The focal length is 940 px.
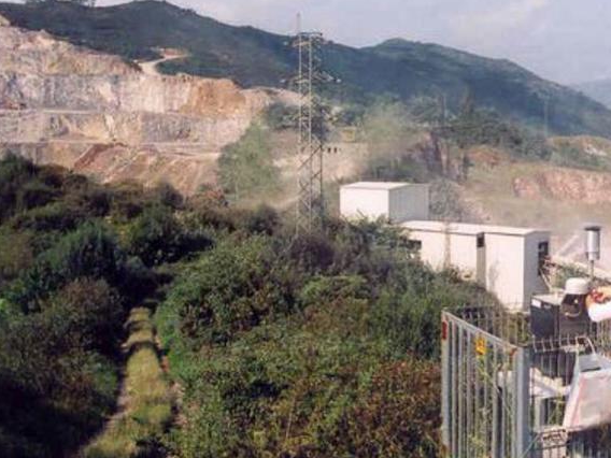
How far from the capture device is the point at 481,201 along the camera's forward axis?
1911 inches

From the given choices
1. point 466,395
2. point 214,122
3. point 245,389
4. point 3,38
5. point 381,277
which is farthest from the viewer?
point 3,38

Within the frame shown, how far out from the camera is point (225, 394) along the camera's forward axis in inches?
290

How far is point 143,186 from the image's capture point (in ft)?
123

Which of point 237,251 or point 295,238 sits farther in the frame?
point 295,238

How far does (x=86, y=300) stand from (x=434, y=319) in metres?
6.37

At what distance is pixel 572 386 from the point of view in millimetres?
4134

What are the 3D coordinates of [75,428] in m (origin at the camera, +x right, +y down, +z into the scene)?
(-2.58, 2.26, 11.17)

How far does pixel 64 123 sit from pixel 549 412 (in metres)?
54.4

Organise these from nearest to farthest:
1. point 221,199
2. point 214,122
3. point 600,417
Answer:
point 600,417, point 221,199, point 214,122

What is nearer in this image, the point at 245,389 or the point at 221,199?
the point at 245,389

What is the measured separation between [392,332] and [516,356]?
7840 mm

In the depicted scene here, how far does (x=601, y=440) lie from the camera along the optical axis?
484 cm

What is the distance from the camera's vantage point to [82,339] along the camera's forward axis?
15.3 m

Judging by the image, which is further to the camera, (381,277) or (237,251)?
(381,277)

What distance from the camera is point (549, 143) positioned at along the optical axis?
6607 cm

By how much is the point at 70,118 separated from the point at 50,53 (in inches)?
467

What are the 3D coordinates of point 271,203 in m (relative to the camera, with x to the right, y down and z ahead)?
(-1.33, -1.03, 38.16)

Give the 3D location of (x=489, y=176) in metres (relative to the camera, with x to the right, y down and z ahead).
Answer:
(10.60, -2.98, 53.20)

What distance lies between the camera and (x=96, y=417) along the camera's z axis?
1167 centimetres

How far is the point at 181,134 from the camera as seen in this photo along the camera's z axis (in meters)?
56.5

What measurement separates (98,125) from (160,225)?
3519 cm

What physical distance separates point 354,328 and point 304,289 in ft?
12.4
